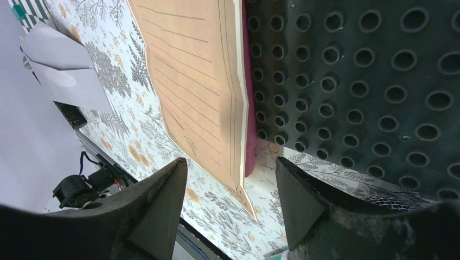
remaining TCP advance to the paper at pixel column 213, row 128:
4.4 cm
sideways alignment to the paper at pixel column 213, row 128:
left 1.5 cm
